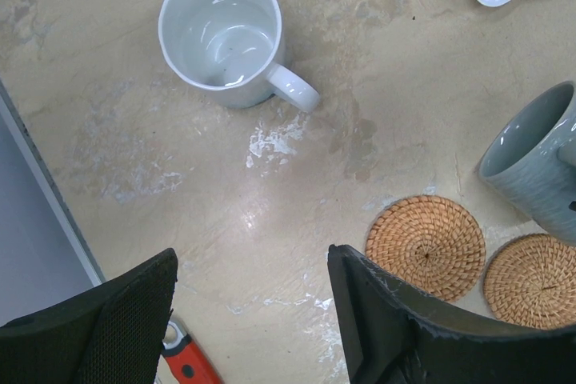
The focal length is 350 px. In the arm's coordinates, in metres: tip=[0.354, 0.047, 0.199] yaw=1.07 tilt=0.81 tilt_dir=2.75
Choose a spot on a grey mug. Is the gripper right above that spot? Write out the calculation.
Grey mug: at (546, 160)
Where the gripper would land: (290, 217)
Gap right in the picture ≈ 0.176 m
Gap up in the picture ≈ 0.046 m
Picture right, in the arm's axes = (cos(yaw), sin(yaw)) = (cos(1.07), sin(1.07)) = (0.480, 0.877)
Picture up, in the arm's axes = (-sin(yaw), cos(yaw)) = (-0.877, 0.480)
Move = gap right * picture right + gap up * picture up = 0.176 * (0.480, 0.877) + 0.046 * (-0.877, 0.480) = (0.044, 0.176) m
New position = tip + move = (0.354, 0.047) + (0.044, 0.176) = (0.398, 0.223) m
Distance to move = sqrt(0.044^2 + 0.176^2) = 0.181 m
Lined up (within 0.02 m)? 0.181 >= 0.02, so no
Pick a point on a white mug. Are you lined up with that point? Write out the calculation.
White mug: at (220, 35)
Where the gripper would land: (290, 217)
Gap right in the picture ≈ -0.065 m
Gap up in the picture ≈ 0.169 m
Picture right, in the arm's axes = (cos(yaw), sin(yaw)) = (cos(1.07), sin(1.07)) = (0.480, 0.877)
Picture up, in the arm's axes = (-sin(yaw), cos(yaw)) = (-0.877, 0.480)
Move = gap right * picture right + gap up * picture up = -0.065 * (0.480, 0.877) + 0.169 * (-0.877, 0.480) = (-0.179, 0.024) m
New position = tip + move = (0.354, 0.047) + (-0.179, 0.024) = (0.175, 0.071) m
Distance to move = sqrt((-0.179)^2 + 0.024^2) = 0.181 m
Lined up (within 0.02 m)? 0.181 >= 0.02, so no
